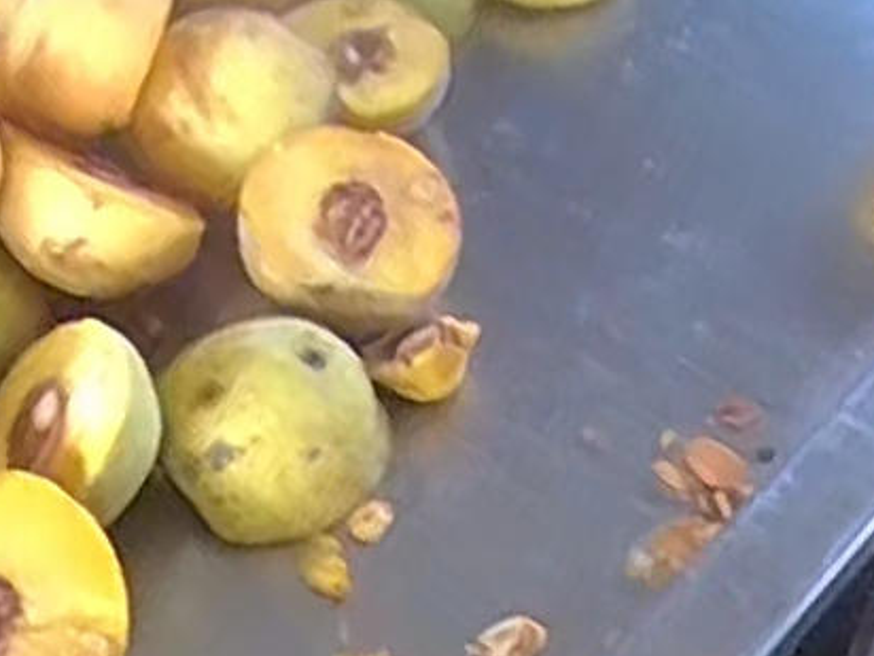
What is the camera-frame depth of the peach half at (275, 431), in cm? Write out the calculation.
Edges: (162, 431), (390, 431)
True size across the view ≈ 6.6 cm
Size in the image = 390 - 162 = 228 px
Focal length ≈ 1410 px
Depth = focal length * true size / size in the image = 1410 * 6.6 / 228 = 40.8 cm
